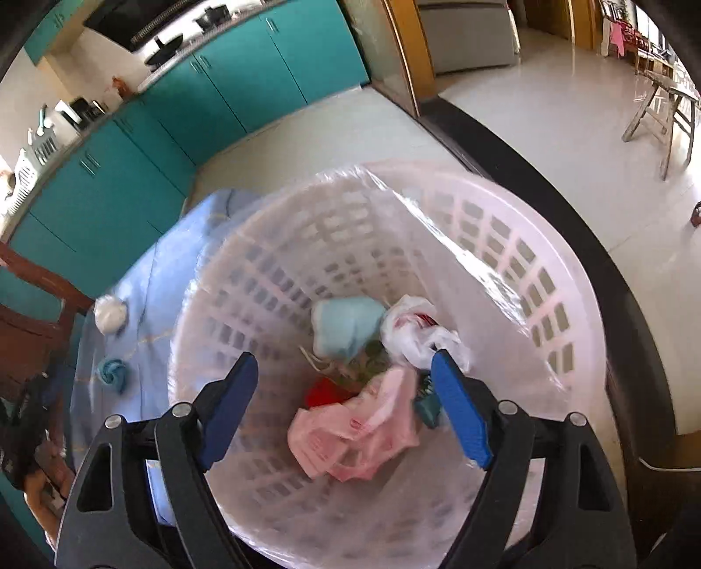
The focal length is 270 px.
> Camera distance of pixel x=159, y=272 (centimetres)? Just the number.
33.3
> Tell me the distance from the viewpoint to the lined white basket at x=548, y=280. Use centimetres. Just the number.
12.4
